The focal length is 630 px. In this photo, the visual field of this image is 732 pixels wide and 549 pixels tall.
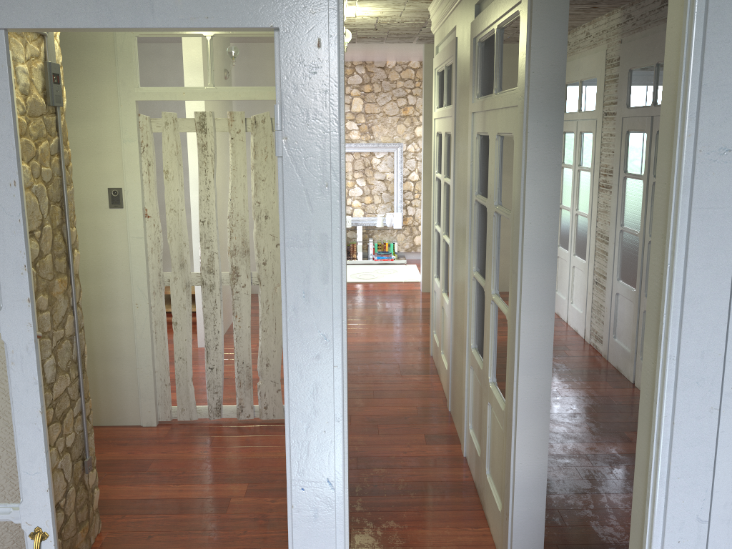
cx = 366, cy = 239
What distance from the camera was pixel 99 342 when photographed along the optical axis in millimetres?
4244

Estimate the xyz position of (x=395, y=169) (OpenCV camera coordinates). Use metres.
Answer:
(0.45, -1.05, 9.60)

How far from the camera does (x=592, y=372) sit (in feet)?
17.3

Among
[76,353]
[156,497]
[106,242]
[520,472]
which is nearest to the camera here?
[520,472]

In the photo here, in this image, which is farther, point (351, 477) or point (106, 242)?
point (106, 242)

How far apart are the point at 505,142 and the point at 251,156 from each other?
429 cm

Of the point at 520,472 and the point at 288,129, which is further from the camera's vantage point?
the point at 520,472

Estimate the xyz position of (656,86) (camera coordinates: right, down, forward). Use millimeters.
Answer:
(2116, -1109, 4609)

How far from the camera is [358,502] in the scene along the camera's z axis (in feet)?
11.3

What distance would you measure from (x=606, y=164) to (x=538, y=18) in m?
3.49

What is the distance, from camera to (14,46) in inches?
95.2

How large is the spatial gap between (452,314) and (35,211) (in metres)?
2.74

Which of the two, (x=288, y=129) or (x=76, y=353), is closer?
(x=288, y=129)

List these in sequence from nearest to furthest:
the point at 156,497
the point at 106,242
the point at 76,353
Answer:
1. the point at 76,353
2. the point at 156,497
3. the point at 106,242

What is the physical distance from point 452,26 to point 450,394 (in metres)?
2.56

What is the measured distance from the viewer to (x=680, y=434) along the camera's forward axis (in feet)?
4.43

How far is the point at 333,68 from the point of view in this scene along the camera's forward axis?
1.23m

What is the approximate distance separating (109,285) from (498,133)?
8.98 ft

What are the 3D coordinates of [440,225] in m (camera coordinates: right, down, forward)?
(0.59, -0.11, 5.01)

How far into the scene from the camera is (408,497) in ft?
11.4

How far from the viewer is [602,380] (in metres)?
5.08

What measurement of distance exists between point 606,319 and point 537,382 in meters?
3.26

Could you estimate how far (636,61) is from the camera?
16.1 feet
